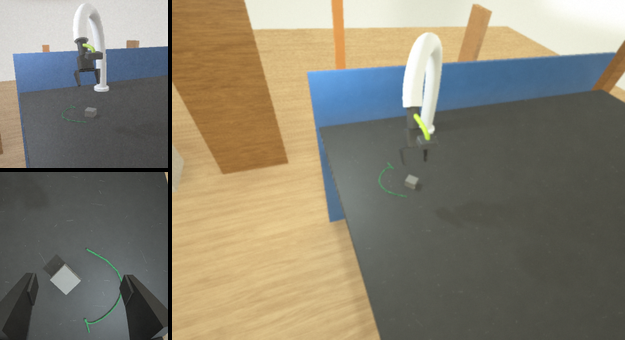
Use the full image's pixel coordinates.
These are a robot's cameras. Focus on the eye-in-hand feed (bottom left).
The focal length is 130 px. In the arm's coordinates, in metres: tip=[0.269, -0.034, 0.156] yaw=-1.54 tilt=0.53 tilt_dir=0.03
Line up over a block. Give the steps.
Block: pixel (65, 279)
Where the gripper would land: (74, 261)
Offset right in the picture ~ -0.017 m
Offset up in the picture ~ -0.028 m
Picture right, in the arm's axes = (cos(yaw), sin(yaw)) = (cos(-1.54), sin(-1.54)) = (0.031, -1.000)
Picture up, in the arm's axes = (-sin(yaw), cos(yaw)) = (1.000, 0.031)
Move = offset right * picture right + offset up * picture up = -0.017 * (0.031, -1.000) + (-0.028) * (1.000, 0.031) = (-0.029, 0.016) m
Target = tip + move = (0.269, -0.034) + (-0.029, 0.016) = (0.240, -0.018) m
Length of the move = sqrt((-0.029)**2 + 0.016**2) = 0.033 m
Lined up before moving (within 0.02 m)? 0.033 >= 0.02, so no
